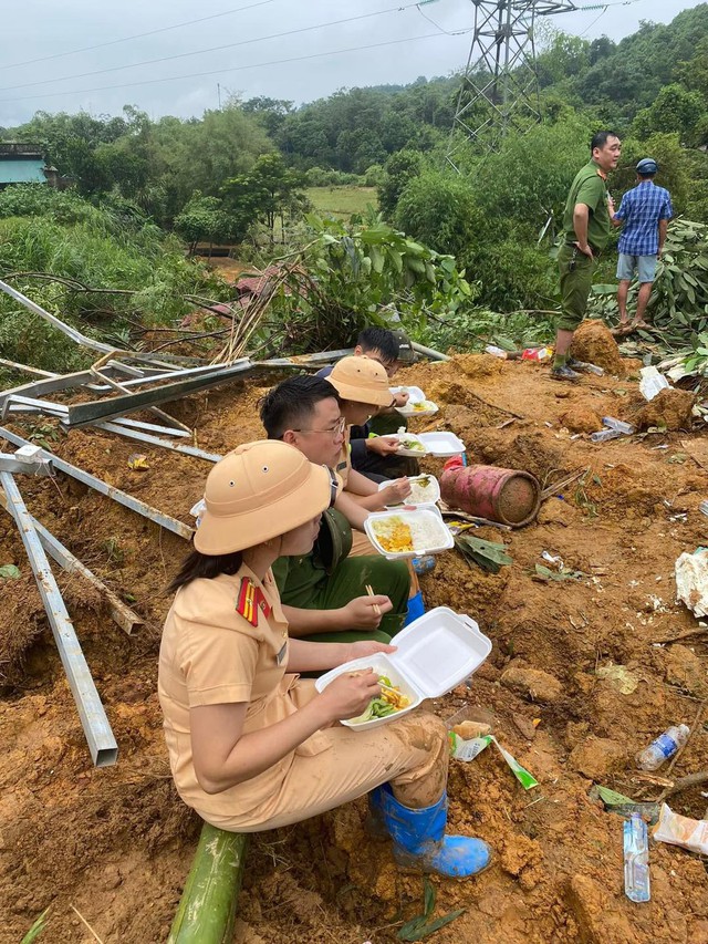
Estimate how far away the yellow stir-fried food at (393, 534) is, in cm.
305.1
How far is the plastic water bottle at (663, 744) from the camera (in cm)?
243.4
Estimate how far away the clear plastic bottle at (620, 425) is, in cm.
528.1
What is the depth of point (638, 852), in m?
2.00
